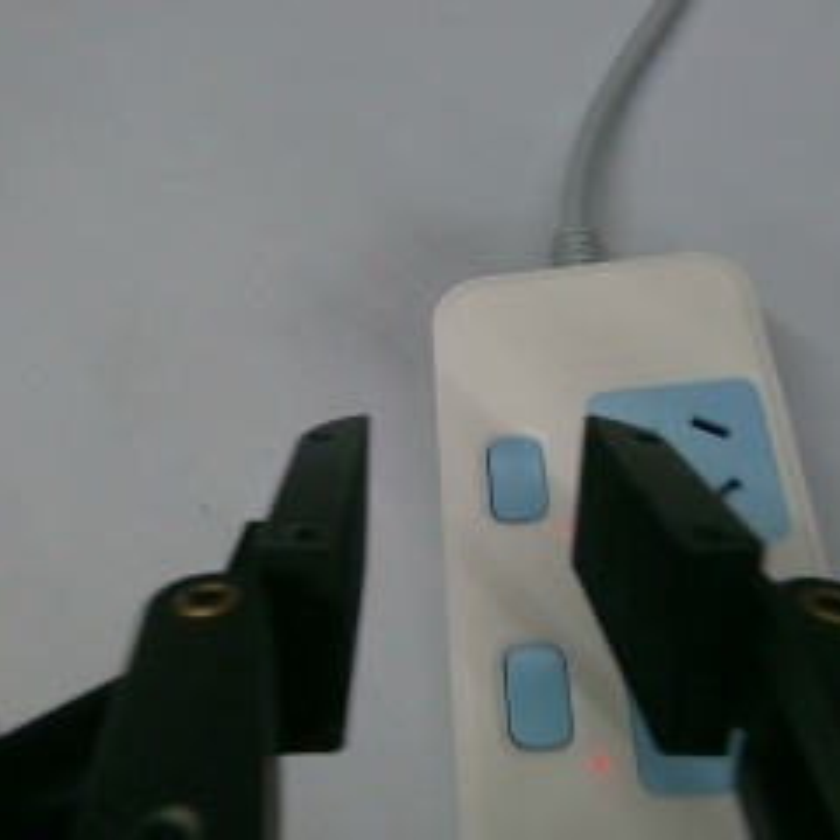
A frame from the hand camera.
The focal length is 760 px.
If you were aiming the camera, would you swing it right or left to put the power strip dead centre?
right
When adding a border on one side to centre the power strip, which side gets the border, left or right?
right
